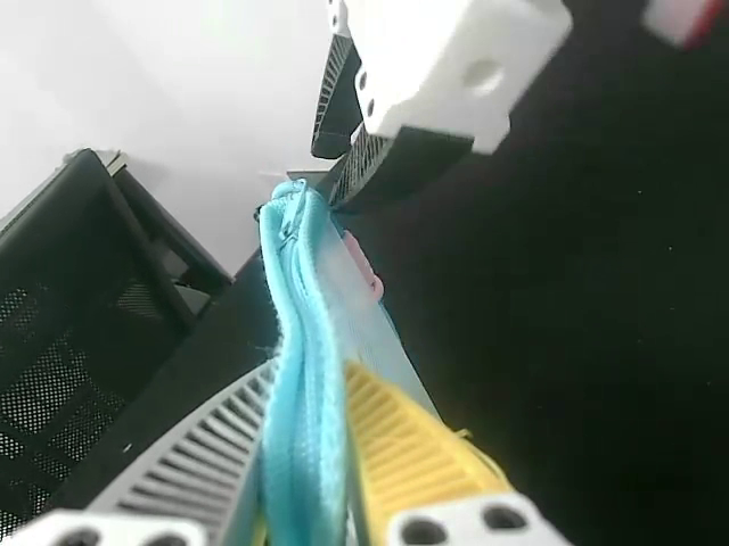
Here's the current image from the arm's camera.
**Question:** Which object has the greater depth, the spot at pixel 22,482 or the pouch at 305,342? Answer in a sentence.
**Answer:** Out of the spot at pixel 22,482 and the pouch at 305,342, the one further from the camera is the spot at pixel 22,482.

